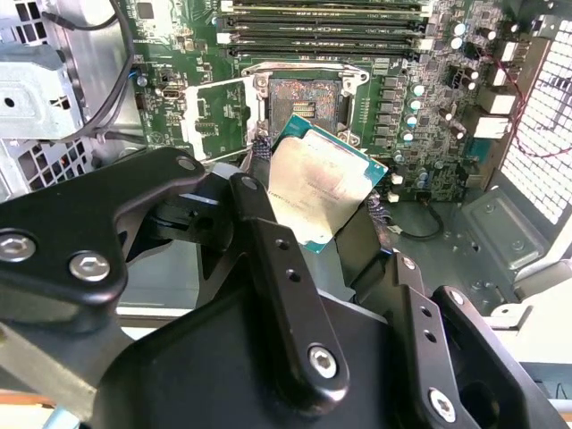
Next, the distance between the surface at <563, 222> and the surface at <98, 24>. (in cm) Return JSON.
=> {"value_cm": 36.0}
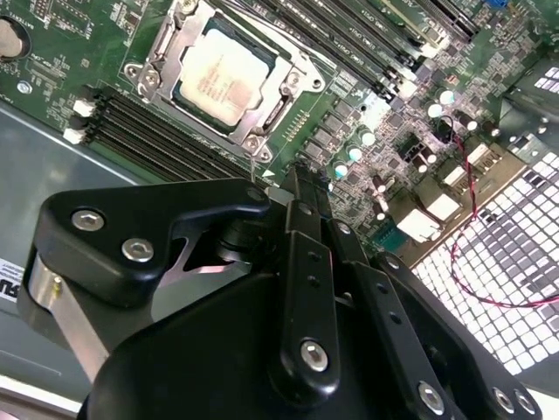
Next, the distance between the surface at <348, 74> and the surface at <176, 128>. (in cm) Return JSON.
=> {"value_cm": 11.0}
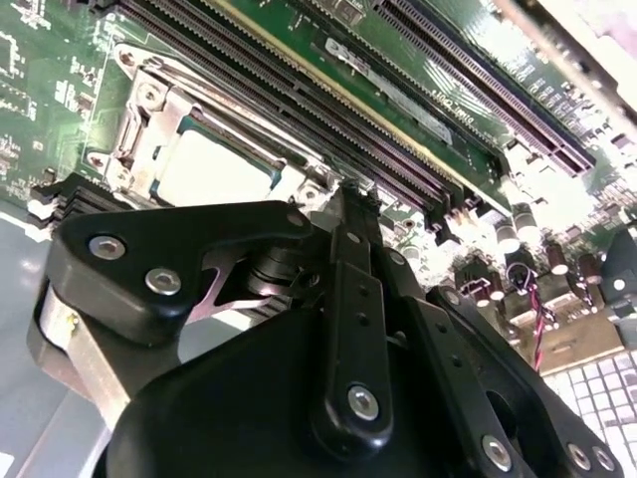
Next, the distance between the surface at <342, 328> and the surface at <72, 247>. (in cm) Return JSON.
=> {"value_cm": 5.2}
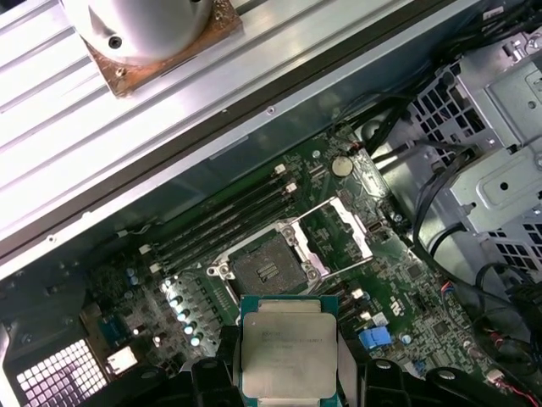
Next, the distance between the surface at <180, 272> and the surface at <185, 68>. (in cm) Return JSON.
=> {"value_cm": 21.6}
